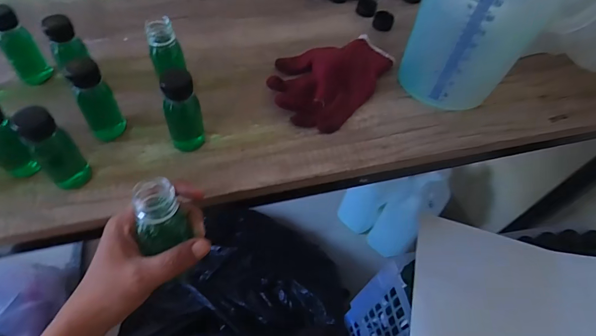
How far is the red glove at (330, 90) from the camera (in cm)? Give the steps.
Edge pixels: (293, 123), (373, 45)
True size ~ 15.3 cm
Size in pixels = sqrt((373 - 293)**2 + (123 - 45)**2) = 112 px
Focal length ~ 350 px
Distance from the camera = focal length * true size / size in pixels = 350 * 15.3 / 112 = 47.8 cm
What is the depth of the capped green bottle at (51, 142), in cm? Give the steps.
Edge pixels: (24, 107), (80, 187)
True size ~ 9.7 cm
Size in pixels = sqrt((80 - 24)**2 + (187 - 107)**2) = 98 px
Distance from the camera = focal length * true size / size in pixels = 350 * 9.7 / 98 = 34.6 cm
